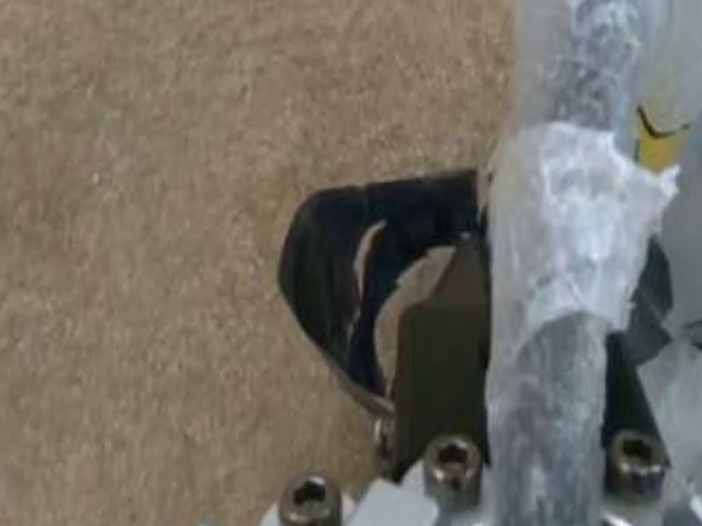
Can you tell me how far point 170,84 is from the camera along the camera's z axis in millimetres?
358

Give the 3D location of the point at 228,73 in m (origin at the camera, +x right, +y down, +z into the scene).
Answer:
(-0.060, -0.070, 0.365)

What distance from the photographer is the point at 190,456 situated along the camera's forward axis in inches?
12.52

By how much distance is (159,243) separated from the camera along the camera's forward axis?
340 mm

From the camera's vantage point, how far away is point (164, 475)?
312 mm

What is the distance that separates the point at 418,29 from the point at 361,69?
0.125 ft

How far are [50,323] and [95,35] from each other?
108 mm

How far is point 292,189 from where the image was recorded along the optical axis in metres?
0.36

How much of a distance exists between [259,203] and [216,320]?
4.8 centimetres

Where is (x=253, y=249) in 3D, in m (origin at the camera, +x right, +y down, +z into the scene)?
(-0.045, -0.005, 0.348)

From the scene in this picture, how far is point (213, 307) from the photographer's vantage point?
33.8 centimetres

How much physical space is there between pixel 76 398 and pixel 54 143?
91mm

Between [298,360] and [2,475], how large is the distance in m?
0.13

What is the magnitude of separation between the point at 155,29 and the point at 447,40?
0.15 metres

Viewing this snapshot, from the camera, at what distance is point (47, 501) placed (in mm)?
299

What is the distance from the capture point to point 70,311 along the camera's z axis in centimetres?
32.3

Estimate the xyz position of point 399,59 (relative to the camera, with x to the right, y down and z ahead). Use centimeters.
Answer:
(2.7, -8.2, 38.3)

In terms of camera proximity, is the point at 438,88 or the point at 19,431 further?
the point at 438,88

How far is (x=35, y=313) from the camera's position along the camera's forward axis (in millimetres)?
319
